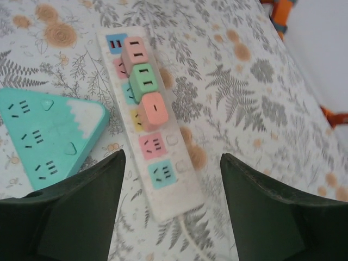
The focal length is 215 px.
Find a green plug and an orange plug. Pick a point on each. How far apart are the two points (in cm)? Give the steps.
Green plug: pixel (145, 79), depth ≈ 27.9 cm
Orange plug: pixel (152, 108), depth ≈ 27.5 cm
Gap in the image plane ≈ 4.0 cm
Depth gap = 27.9 - 27.5 = 0.4 cm
Total distance = sqrt(gap in the image plane^2 + depth gap^2) = sqrt(4.0^2 + 0.4^2) = 4.0 cm
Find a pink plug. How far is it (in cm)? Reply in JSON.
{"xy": [135, 51], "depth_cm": 28.4}
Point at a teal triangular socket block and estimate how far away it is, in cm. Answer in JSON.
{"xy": [45, 136], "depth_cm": 26.1}
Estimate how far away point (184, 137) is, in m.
0.358
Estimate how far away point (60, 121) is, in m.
0.266
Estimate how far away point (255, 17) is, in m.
0.489
